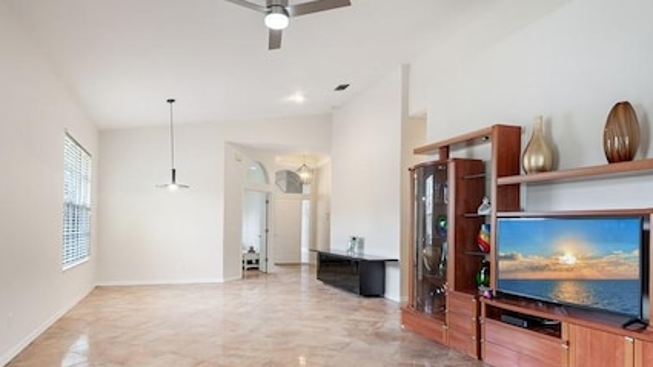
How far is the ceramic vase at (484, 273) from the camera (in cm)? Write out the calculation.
Edge pixels: (485, 258), (483, 293)
Physical size ≈ 34.2 cm
Size in the image = √((485 - 483)² + (293 - 258)²) = 35 px
Focal length ≈ 430 px
Depth = focal length · physical size / size in the image = 430 · 34.2 / 35 = 420.2 cm
